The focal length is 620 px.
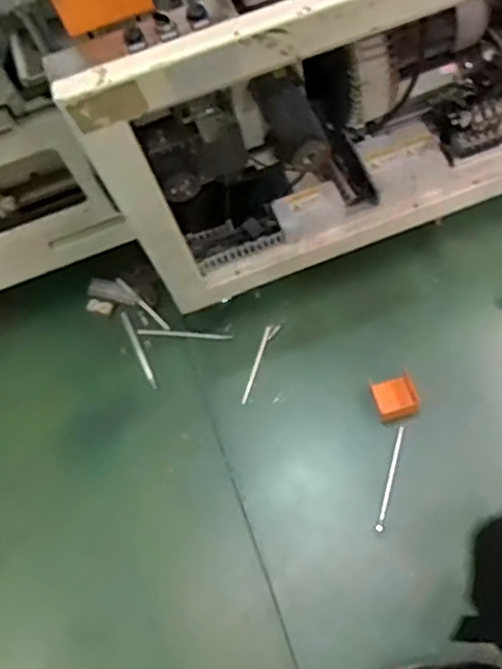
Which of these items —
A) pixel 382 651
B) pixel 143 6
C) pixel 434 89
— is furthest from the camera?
pixel 434 89

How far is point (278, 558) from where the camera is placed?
55.94 inches

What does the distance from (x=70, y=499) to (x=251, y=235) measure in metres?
0.80

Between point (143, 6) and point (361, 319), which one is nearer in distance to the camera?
point (143, 6)

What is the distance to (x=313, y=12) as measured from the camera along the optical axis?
89.0cm

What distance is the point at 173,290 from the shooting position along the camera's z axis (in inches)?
58.91

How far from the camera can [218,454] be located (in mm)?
1535

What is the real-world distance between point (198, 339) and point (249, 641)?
0.73m

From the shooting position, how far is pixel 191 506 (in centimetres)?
149.0

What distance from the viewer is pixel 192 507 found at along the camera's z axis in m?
1.49

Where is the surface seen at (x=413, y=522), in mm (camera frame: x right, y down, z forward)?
(371, 430, 1400)

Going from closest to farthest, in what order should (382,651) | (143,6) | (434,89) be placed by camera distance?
(143,6) < (382,651) < (434,89)

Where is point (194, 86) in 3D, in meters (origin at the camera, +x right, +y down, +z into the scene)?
(-0.086, -0.379, 0.941)

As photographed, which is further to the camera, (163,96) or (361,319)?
(361,319)

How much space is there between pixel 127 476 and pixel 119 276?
0.55 m

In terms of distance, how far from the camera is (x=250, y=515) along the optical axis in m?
1.46

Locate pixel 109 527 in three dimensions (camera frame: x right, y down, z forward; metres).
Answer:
(-0.337, 0.461, 1.510)

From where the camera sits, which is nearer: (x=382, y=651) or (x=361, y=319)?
(x=382, y=651)

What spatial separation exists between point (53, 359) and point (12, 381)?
0.13 meters

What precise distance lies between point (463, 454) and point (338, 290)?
19.62 inches

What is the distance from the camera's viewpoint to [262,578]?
1.41 metres

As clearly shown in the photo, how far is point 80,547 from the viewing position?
1.51 m

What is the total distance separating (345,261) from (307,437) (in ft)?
1.50
